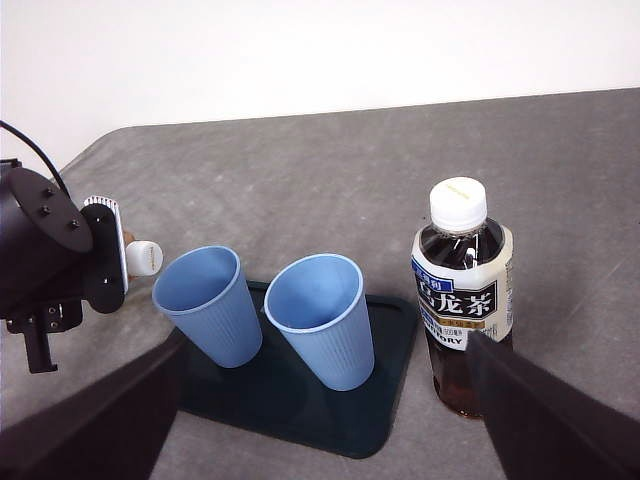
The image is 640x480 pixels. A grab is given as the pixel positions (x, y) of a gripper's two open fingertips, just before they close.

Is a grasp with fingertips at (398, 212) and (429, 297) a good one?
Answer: No

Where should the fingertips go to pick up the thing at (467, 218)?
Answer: [[397, 247], [528, 234]]

